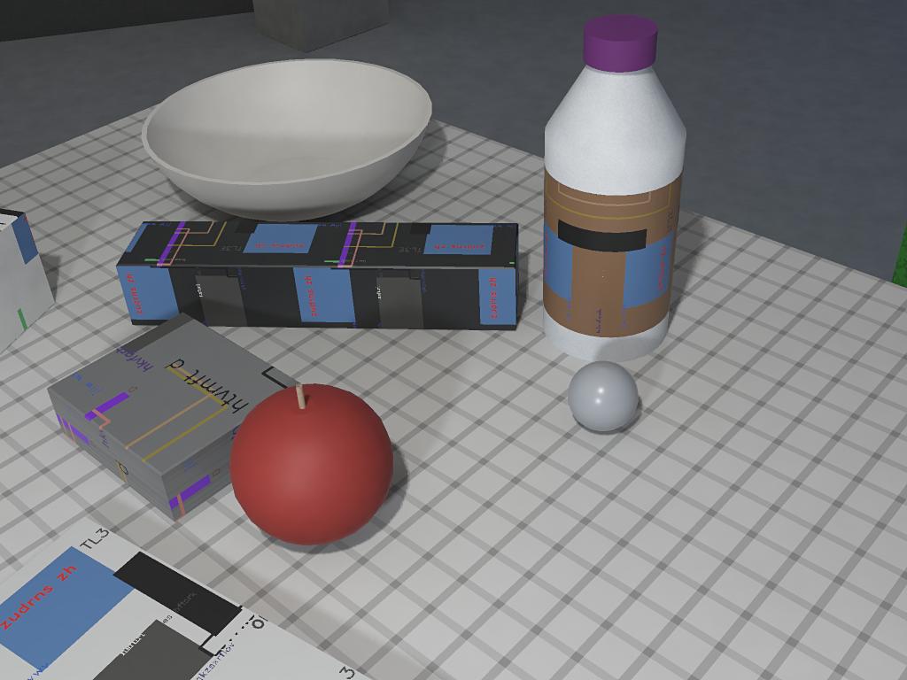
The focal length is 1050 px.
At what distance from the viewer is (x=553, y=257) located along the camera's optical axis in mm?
477

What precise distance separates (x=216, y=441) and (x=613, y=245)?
0.614ft

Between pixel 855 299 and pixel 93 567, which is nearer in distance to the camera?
pixel 93 567

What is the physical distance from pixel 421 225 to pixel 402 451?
0.13 metres

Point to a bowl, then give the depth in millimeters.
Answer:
(289,136), 679 millimeters

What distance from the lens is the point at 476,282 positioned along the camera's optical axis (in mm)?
501

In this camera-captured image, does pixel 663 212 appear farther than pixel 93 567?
Yes

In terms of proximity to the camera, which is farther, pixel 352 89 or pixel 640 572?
pixel 352 89

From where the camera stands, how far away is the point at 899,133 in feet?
8.67

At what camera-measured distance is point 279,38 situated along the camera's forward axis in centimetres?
331.2

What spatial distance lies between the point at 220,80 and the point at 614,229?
0.33 meters

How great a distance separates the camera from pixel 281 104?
0.68 m

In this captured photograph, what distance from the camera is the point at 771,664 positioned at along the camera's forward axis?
1.175 feet

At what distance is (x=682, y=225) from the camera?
589mm

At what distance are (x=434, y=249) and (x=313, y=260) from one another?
2.33 inches

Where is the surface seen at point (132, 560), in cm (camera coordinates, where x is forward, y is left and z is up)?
(39.5, 12.1, -8.3)

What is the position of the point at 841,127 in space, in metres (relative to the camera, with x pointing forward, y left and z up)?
(2.681, -0.993, 0.543)

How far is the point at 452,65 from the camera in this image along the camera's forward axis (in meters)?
3.12
